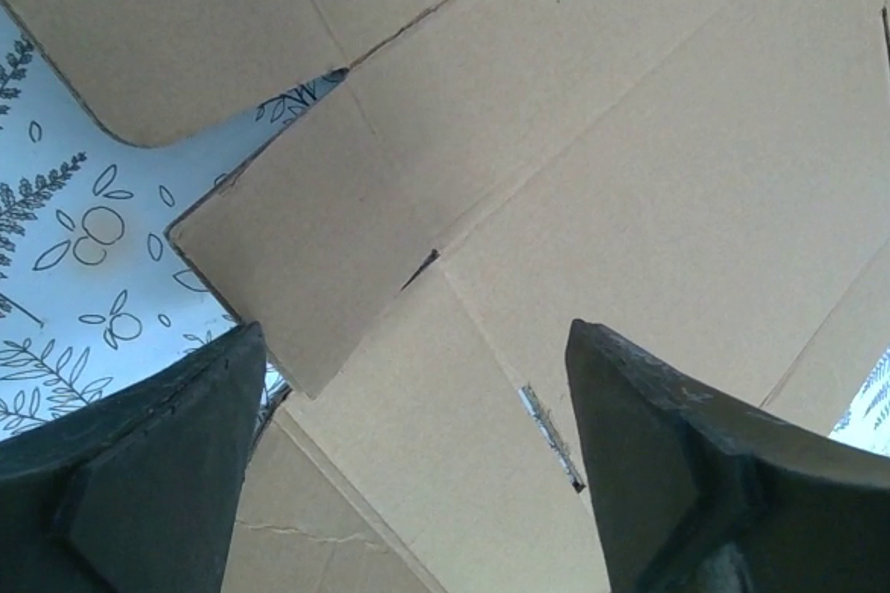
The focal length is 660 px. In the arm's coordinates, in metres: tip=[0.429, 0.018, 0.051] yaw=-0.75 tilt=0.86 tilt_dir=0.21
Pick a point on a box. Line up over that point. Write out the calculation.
Box: at (641, 125)
Where the gripper would land: (359, 306)
Gap right in the picture ≈ 0.111 m
Gap up in the picture ≈ 0.047 m
Picture right, in the arm's axes = (cos(yaw), sin(yaw)) = (cos(-0.75), sin(-0.75)) = (0.732, -0.682)
Picture up, in the arm's axes = (-sin(yaw), cos(yaw)) = (0.682, 0.732)
Move = gap right * picture right + gap up * picture up = 0.111 * (0.732, -0.682) + 0.047 * (0.682, 0.732) = (0.113, -0.041) m
Goal = tip + move = (0.429, 0.018) + (0.113, -0.041) = (0.542, -0.023) m
Length of the move = sqrt(0.113^2 + (-0.041)^2) = 0.120 m
Already lined up (within 0.02 m)? 0.120 >= 0.02, so no
